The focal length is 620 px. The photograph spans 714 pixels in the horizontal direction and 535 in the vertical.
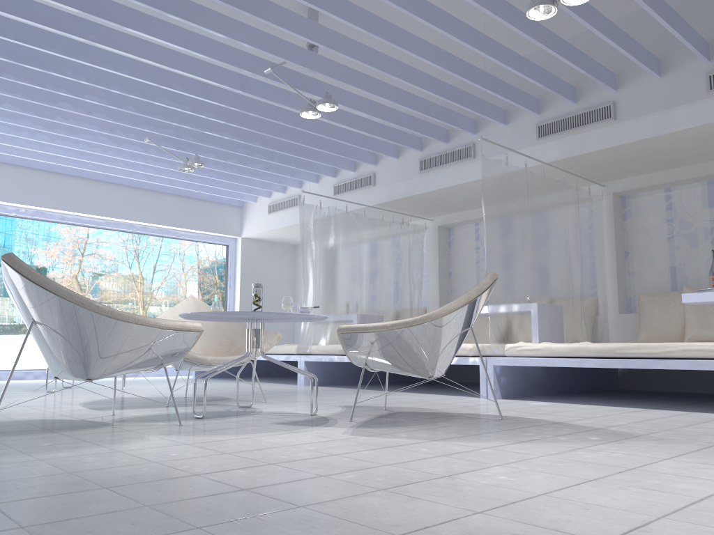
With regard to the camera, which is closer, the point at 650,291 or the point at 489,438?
the point at 489,438

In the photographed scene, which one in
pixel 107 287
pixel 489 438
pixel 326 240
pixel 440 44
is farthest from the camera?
pixel 107 287

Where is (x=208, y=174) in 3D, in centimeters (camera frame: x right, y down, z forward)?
(-182, -114, 759)

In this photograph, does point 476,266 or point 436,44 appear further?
point 476,266

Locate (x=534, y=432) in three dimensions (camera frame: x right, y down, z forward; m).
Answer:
(0.75, 0.70, 2.62)

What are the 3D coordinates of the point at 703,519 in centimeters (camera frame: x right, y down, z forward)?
(71, 52, 127)

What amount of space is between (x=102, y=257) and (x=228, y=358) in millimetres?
6277

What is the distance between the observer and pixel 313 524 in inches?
48.1

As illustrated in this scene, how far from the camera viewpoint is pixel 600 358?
165 inches

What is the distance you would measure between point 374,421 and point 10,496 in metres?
1.85

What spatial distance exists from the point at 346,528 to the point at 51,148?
21.9 ft

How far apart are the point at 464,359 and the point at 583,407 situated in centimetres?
103

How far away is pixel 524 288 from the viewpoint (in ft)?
16.2

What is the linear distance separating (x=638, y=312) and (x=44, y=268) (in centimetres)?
778

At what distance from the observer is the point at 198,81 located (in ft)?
17.1

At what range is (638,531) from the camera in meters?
1.18

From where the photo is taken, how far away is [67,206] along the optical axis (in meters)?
7.46

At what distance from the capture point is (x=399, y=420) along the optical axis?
10.1ft

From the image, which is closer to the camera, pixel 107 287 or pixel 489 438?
pixel 489 438

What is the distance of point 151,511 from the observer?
1.31 metres

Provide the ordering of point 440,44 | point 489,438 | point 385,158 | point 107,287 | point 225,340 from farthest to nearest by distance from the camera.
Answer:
point 107,287, point 385,158, point 440,44, point 225,340, point 489,438

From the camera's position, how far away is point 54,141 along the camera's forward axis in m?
6.39

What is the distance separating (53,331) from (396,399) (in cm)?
247
